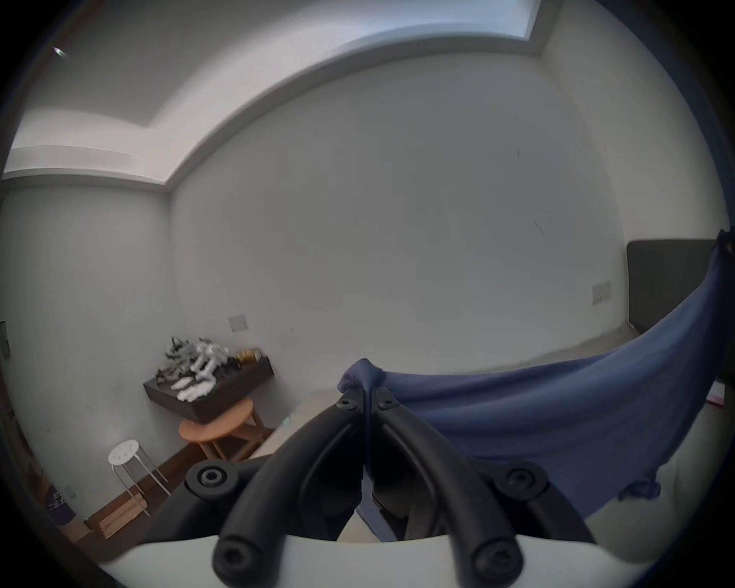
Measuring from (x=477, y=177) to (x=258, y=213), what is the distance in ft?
3.880

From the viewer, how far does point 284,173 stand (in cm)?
104.4

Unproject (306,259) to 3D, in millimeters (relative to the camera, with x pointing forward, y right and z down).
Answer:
(1083, -316, -184)

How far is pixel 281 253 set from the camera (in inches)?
43.90

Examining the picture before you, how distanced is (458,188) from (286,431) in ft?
4.438

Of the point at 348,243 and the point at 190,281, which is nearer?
the point at 348,243

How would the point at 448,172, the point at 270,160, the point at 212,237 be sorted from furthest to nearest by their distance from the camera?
the point at 212,237 > the point at 270,160 > the point at 448,172

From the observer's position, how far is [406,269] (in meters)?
0.969

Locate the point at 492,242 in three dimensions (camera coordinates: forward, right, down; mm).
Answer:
(855, 556, -237)

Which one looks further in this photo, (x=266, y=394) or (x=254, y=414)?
(x=266, y=394)

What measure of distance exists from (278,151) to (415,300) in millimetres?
1154

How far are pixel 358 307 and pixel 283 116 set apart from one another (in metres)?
1.279

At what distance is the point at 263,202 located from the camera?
1.099 metres

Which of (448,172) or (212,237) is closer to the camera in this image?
(448,172)

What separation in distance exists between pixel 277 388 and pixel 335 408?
1.449 meters

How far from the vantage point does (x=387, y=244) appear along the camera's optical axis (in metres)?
0.973

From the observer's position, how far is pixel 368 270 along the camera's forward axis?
39.85 inches

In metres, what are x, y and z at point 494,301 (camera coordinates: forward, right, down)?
(0.889, 0.581, 0.031)

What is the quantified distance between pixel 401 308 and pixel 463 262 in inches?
13.86

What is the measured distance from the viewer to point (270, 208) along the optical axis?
109.2 cm

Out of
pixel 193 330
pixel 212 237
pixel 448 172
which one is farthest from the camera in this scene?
pixel 193 330

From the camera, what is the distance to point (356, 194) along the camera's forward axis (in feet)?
3.184

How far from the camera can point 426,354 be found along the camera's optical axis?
3.291 ft
